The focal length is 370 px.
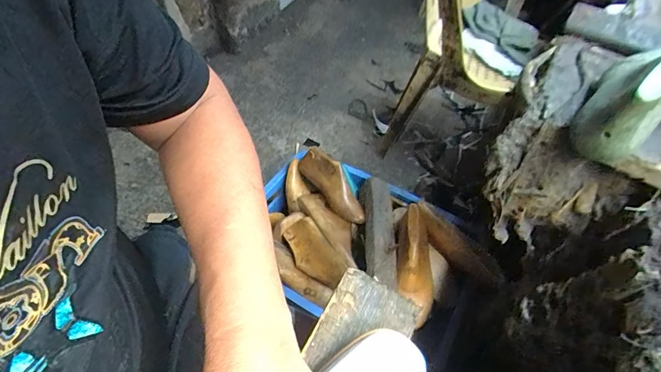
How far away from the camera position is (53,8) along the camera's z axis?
8.02 inches

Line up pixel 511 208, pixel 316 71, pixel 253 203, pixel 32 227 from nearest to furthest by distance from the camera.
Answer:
pixel 32 227 → pixel 253 203 → pixel 511 208 → pixel 316 71

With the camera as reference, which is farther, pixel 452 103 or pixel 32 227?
pixel 452 103

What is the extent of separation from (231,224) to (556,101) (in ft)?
1.251

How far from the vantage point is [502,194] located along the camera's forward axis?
44.7cm

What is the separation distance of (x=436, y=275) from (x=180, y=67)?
2.101 feet

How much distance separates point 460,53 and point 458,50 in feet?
0.038

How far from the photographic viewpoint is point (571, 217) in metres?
0.470

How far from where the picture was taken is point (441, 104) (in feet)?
4.880

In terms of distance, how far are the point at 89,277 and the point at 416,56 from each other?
161.1 cm

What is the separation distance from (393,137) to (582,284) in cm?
89.8

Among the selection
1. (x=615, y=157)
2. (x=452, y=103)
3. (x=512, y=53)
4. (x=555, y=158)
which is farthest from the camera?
(x=452, y=103)

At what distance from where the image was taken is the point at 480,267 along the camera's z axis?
0.736m

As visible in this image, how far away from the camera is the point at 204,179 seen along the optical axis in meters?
0.300

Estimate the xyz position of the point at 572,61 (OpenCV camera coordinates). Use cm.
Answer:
(32.3, -16.6, 48.9)

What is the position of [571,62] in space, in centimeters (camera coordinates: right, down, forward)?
(32.0, -16.4, 48.8)

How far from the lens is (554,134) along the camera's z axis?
15.66 inches

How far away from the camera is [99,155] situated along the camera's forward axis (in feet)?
0.813

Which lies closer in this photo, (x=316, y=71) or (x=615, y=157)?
(x=615, y=157)

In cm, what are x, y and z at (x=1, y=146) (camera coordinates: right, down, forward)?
(-16.7, -2.0, 18.7)

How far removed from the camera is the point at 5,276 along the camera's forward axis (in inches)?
7.45

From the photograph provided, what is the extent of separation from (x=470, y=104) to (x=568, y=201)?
3.436 ft
